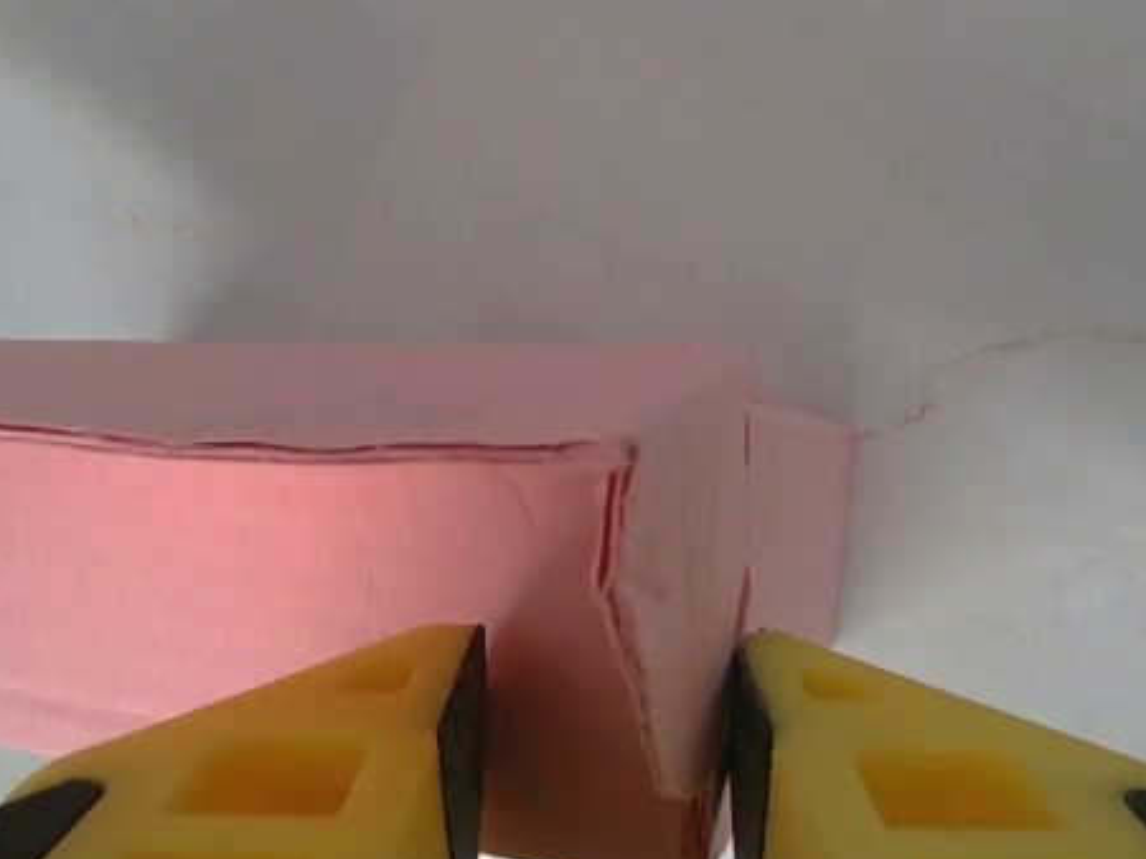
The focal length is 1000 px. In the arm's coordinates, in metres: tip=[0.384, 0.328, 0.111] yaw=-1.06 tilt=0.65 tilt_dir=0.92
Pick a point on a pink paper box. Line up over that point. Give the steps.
Pink paper box: at (59, 545)
Going straight down, the gripper lands at: (609, 679)
Offset right in the image ≈ -0.059 m
Offset up in the image ≈ 0.011 m
Image right, in the arm's axes = (cos(yaw), sin(yaw)) = (cos(-1.06), sin(-1.06)) = (0.489, -0.872)
Image up, in the arm's axes = (-sin(yaw), cos(yaw)) = (0.872, 0.489)
Move = offset right · image right + offset up · image up = -0.059 · (0.489, -0.872) + 0.011 · (0.872, 0.489) = (-0.019, 0.057) m
New position = tip + move = (0.384, 0.328) + (-0.019, 0.057) = (0.365, 0.385) m
Length of the move = √((-0.019)² + 0.057²) = 0.060 m
Lined up before moving (within 0.02 m)? 0.060 ≥ 0.02, so no
